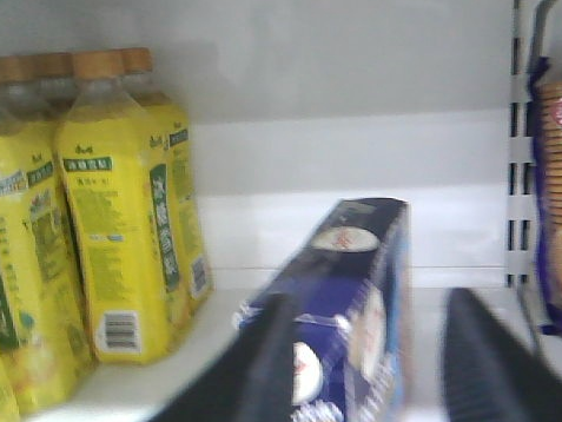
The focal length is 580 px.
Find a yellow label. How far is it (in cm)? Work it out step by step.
Pixel: (112, 153)
Opposite edges: (106, 113), (142, 361)
Apparent size = sqrt((142 - 106)^2 + (361 - 113)^2) = 251 px
True size: about 17.1 cm
Depth = focal length * true size / apparent size = 580 * 17.1 / 251 = 39.5 cm
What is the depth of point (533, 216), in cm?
48.4
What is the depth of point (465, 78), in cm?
46.0
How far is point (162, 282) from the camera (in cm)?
41.0
